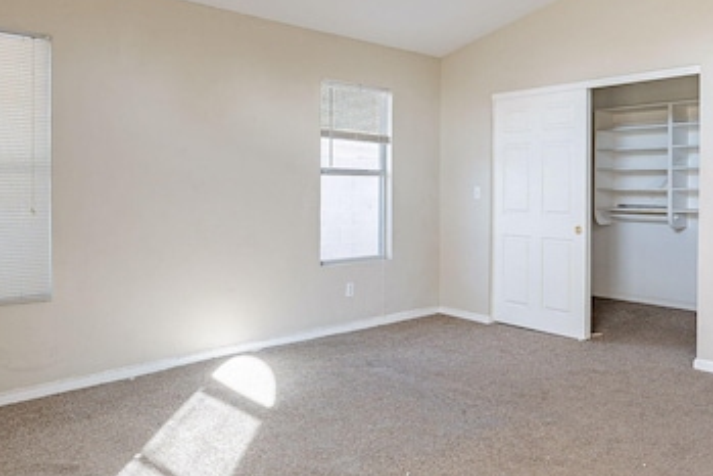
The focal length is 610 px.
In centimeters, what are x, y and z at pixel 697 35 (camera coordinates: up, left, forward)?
(141, -238, 387)

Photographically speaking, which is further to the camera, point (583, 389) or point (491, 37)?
point (491, 37)

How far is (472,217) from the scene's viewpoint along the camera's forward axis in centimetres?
565

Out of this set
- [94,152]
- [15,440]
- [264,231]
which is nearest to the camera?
[15,440]

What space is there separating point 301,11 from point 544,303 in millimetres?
3115

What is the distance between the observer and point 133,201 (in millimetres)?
4175

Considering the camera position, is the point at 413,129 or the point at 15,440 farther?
the point at 413,129

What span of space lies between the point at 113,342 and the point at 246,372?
0.85 metres

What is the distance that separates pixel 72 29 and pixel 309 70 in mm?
1718

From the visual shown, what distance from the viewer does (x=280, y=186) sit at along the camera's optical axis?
4862 mm

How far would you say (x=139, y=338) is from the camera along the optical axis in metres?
4.29

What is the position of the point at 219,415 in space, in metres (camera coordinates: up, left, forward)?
(-0.95, 0.72, 3.52)

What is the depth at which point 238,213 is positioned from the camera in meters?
4.65

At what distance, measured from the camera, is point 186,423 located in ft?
11.2

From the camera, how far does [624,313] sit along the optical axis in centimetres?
585

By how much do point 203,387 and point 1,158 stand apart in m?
1.78

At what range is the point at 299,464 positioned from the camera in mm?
2876

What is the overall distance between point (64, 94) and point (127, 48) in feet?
1.66

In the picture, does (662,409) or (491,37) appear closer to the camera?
(662,409)

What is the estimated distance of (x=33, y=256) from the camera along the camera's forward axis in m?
3.88

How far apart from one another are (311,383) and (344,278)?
144 centimetres

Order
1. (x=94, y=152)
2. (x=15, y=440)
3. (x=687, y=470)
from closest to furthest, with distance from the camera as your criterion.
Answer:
(x=687, y=470), (x=15, y=440), (x=94, y=152)

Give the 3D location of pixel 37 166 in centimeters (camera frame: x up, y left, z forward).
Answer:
(44, 186, 385)
